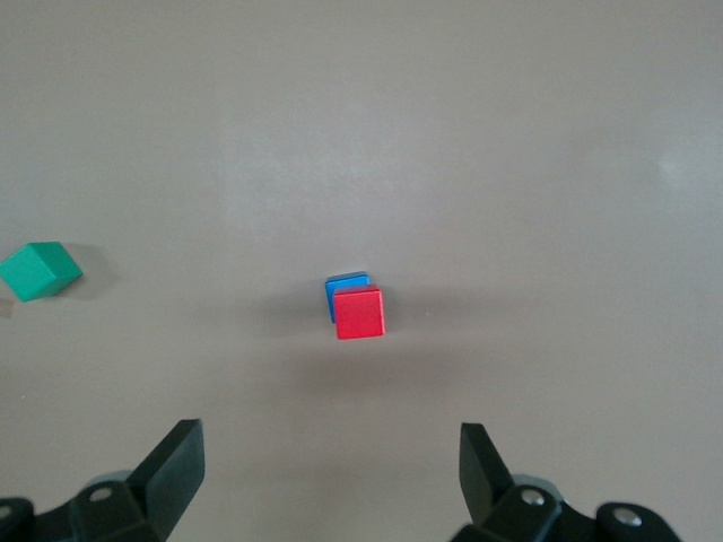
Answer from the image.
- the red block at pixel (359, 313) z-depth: 44.6 cm
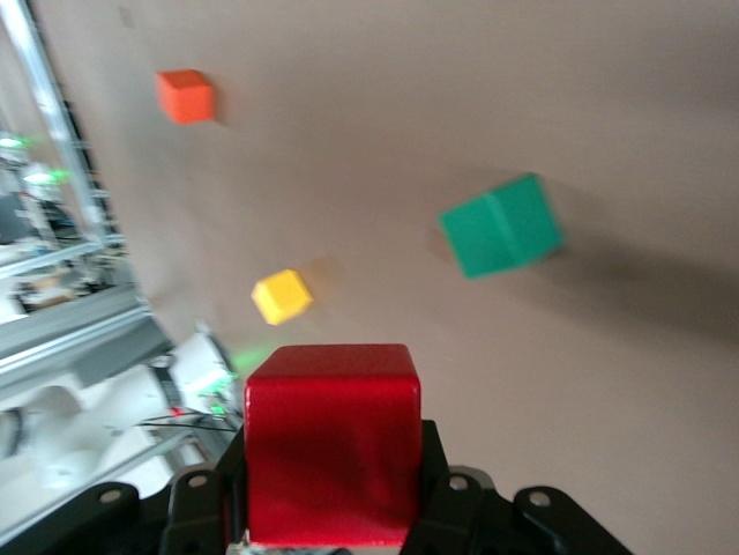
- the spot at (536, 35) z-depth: 25.4 cm
